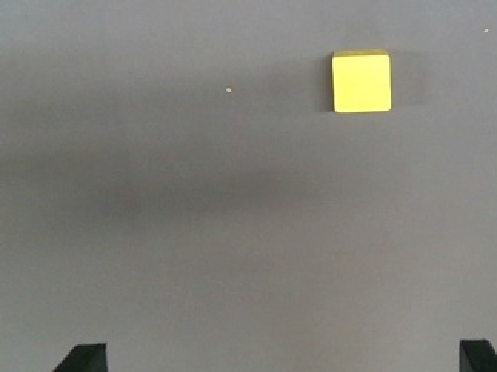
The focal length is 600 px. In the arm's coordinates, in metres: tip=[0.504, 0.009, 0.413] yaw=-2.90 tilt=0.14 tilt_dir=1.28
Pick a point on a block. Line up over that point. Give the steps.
Block: pixel (362, 83)
Where the gripper would land: (337, 105)
Gap right in the image ~ 0.022 m
Gap up in the image ~ 0.018 m
Image right, in the arm's axes = (cos(yaw), sin(yaw)) = (cos(-2.90), sin(-2.90)) = (-0.971, -0.239)
Image up, in the arm's axes = (-sin(yaw), cos(yaw)) = (0.239, -0.971)
Move = gap right * image right + gap up * image up = 0.022 * (-0.971, -0.239) + 0.018 * (0.239, -0.971) = (-0.017, -0.023) m
Target = tip + move = (0.504, 0.009) + (-0.017, -0.023) = (0.487, -0.014) m
Length of the move = sqrt((-0.017)**2 + (-0.023)**2) = 0.029 m
Lined up before the move (within 0.02 m)? 0.029 >= 0.02, so no
